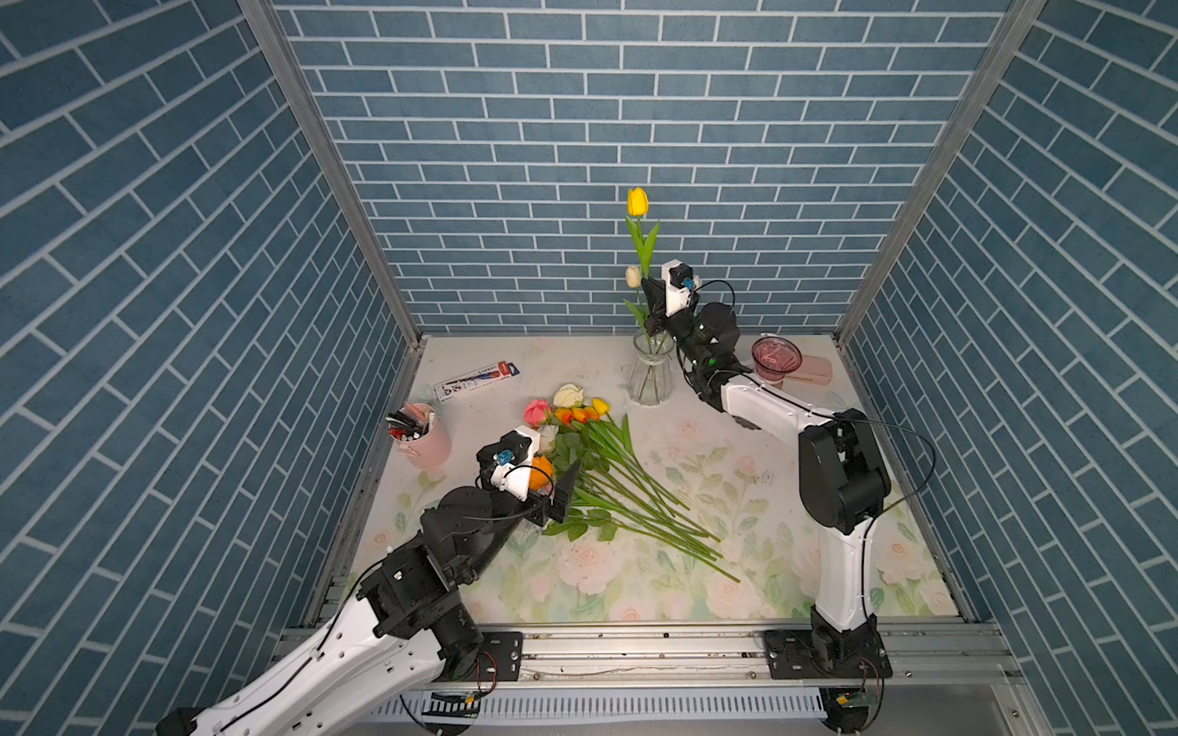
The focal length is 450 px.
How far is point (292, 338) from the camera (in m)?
0.795
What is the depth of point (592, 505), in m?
0.912
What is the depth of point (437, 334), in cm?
125.6
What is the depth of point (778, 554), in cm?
86.8
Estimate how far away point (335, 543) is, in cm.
92.3
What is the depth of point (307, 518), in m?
0.829
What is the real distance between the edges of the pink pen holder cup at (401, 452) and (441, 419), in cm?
9.9
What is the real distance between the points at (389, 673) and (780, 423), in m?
0.606
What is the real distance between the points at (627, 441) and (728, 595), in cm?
36.2
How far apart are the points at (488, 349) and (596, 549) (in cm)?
61.5
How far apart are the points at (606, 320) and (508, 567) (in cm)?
66.5
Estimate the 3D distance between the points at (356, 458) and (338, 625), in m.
0.609
